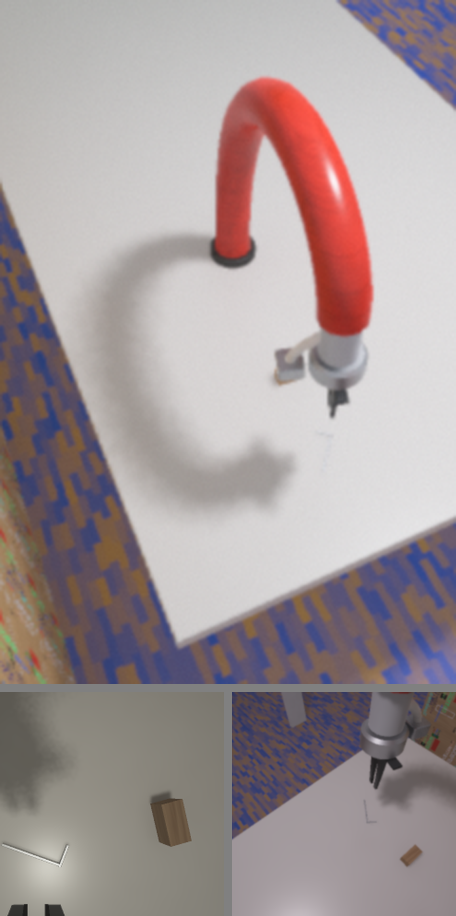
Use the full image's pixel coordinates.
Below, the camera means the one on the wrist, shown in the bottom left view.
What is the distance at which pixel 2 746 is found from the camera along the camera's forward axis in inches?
7.88

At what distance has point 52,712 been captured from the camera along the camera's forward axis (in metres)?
0.219

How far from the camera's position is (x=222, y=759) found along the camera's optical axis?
0.295m

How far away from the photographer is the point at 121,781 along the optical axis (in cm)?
25.2

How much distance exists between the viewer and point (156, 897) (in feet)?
0.904

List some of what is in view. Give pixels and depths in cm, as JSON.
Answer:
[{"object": "block", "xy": [171, 822], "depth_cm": 25.2}, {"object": "hex key", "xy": [38, 856], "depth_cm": 21.8}]

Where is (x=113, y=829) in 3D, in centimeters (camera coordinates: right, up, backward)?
(-0.1, -2.9, -25.2)

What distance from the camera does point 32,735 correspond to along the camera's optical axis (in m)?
0.212

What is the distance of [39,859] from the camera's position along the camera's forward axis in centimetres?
21.9

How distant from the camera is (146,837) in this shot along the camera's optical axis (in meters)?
0.267

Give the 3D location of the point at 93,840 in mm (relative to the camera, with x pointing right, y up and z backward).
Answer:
(-23, -42, -244)
